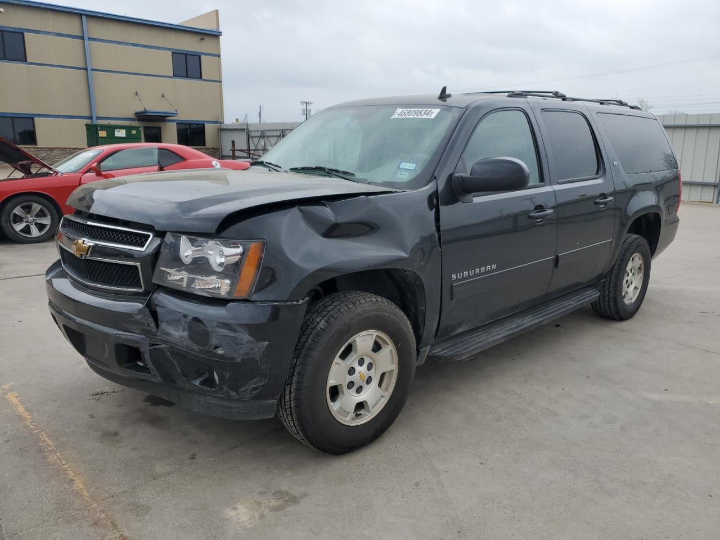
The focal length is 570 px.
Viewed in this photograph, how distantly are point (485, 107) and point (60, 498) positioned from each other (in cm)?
302

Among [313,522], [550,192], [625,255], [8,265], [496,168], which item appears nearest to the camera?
[313,522]

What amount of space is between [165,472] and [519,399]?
6.86ft

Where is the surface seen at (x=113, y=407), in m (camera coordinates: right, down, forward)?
(-1.43, 0.80, 3.34)

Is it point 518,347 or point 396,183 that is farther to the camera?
point 518,347

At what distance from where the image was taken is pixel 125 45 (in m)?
28.5

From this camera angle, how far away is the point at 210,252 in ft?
7.80

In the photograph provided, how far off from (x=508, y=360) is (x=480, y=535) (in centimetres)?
203

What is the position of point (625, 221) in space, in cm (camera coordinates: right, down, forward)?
(216, -39, 465)

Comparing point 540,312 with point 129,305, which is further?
point 540,312

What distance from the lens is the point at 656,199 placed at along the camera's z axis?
501 centimetres

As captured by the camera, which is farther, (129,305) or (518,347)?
(518,347)

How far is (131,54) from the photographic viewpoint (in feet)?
94.6

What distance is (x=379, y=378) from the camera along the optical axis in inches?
114

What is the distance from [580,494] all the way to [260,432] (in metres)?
1.62

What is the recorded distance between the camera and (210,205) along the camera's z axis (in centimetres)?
246

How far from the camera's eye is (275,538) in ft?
7.39

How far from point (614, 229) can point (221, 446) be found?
3.39m

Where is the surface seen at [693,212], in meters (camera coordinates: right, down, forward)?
(8.17, -1.41, 14.02)

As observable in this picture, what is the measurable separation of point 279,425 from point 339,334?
3.04ft

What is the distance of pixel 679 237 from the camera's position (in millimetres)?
10062

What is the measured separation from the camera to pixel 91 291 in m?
2.71

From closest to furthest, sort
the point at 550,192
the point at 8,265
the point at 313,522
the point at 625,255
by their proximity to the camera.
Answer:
the point at 313,522 < the point at 550,192 < the point at 625,255 < the point at 8,265
